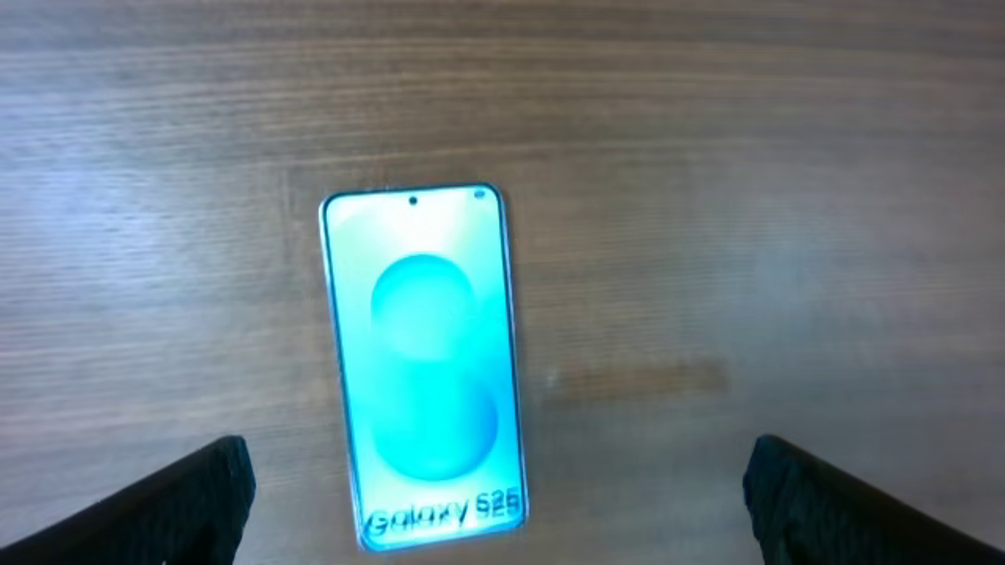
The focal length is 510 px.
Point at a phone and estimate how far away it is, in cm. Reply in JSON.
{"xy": [413, 240], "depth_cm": 20.0}
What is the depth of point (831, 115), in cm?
23.5
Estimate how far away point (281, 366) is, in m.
0.20
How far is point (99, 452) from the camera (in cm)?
18.9
